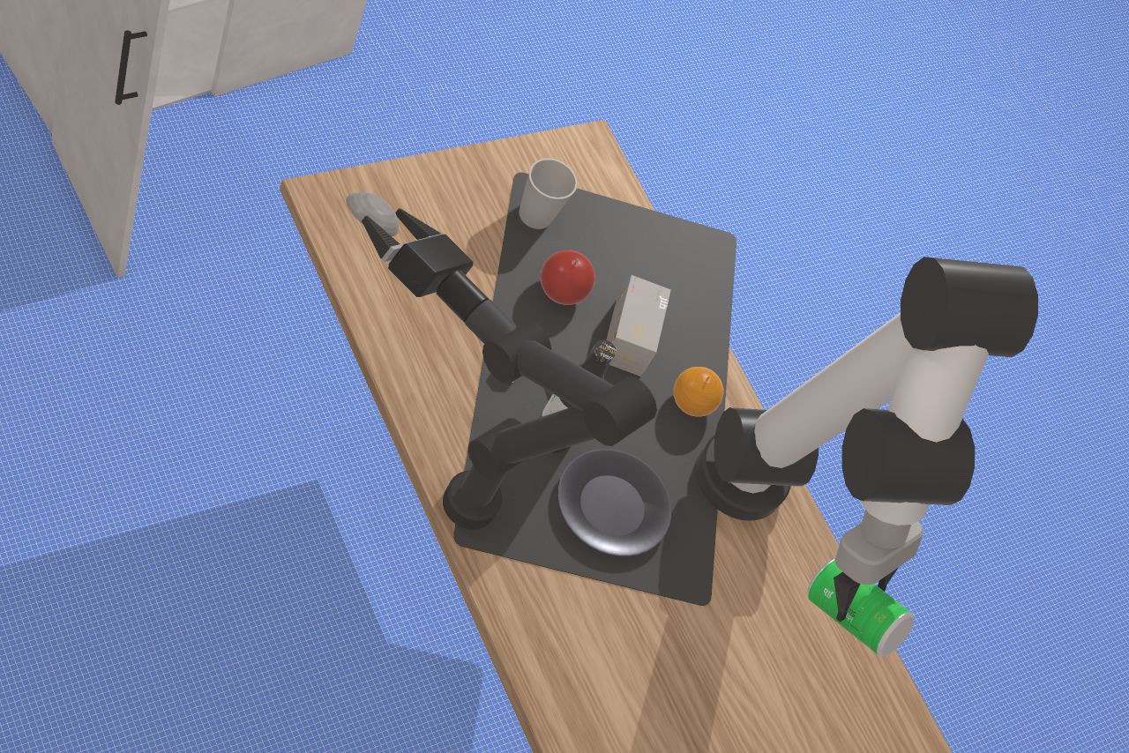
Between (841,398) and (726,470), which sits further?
(726,470)

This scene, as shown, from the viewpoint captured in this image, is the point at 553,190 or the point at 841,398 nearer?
the point at 841,398

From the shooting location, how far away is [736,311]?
3.513 m

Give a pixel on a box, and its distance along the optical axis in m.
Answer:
(638, 324), 2.509 m

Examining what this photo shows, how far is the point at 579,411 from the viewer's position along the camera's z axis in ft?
6.628

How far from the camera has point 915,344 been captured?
75.97 inches

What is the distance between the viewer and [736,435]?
93.97 inches

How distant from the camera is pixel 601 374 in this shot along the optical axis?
2.291 meters

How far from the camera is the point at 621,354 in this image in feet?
8.245

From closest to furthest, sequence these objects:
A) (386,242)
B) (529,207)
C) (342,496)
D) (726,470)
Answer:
(386,242)
(726,470)
(529,207)
(342,496)

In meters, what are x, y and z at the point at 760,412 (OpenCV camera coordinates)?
(0.274, 0.050, 2.403)

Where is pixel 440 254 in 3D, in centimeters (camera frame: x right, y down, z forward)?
(-15.4, -15.2, 213.7)

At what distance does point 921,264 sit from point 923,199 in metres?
1.974

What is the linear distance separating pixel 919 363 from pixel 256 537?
1.397 m

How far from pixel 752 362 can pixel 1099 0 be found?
166.5cm

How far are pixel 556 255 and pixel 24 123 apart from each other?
1250 mm

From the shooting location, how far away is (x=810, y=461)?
2.394m

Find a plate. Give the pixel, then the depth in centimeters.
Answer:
(614, 503), 241.6 centimeters

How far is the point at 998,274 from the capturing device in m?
1.905
